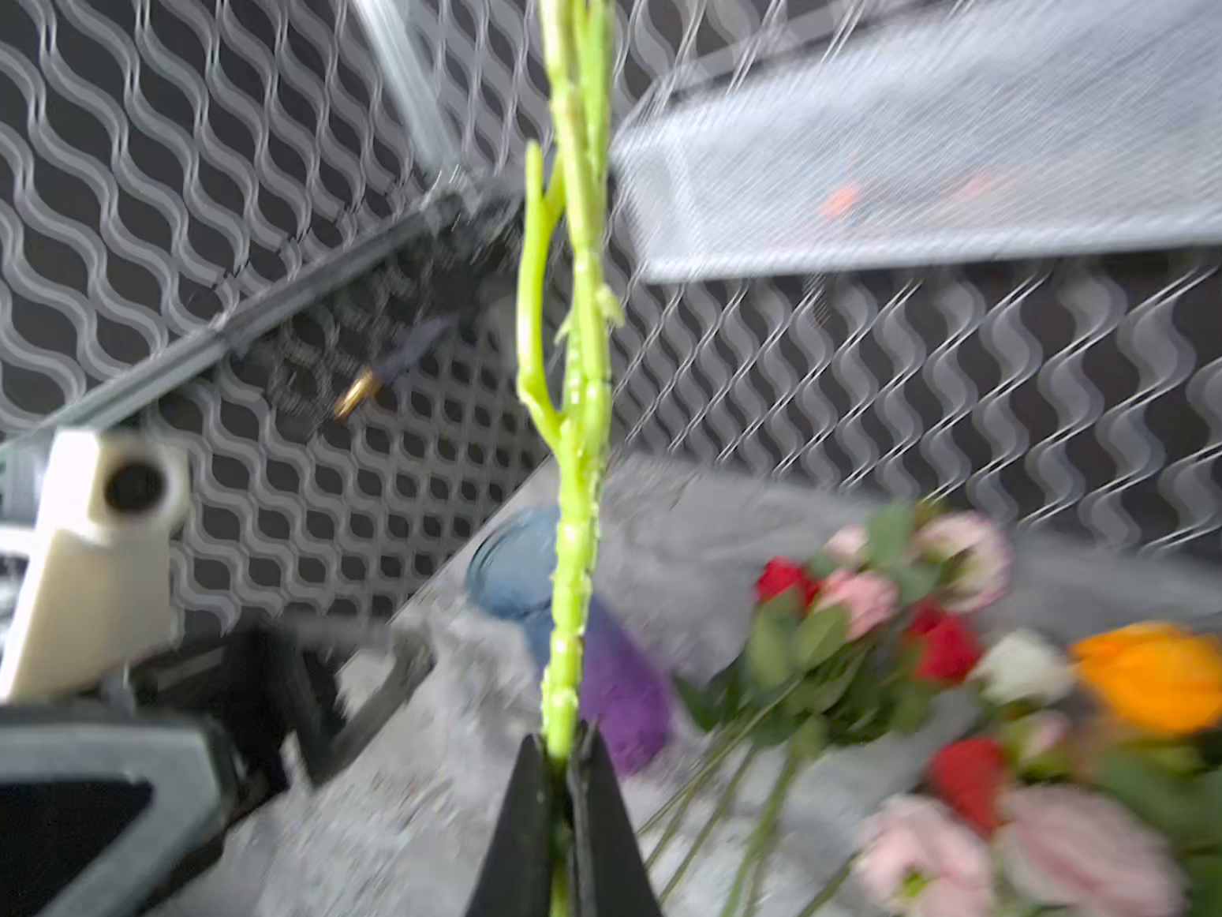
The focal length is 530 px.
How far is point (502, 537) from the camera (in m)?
0.413
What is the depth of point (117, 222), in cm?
51.3
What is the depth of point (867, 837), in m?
0.340
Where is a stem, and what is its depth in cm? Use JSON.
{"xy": [789, 767], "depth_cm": 41.3}
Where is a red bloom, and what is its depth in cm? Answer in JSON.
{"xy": [952, 653], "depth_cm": 39.7}
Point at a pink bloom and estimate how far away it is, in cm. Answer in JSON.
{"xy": [1084, 859], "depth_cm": 25.4}
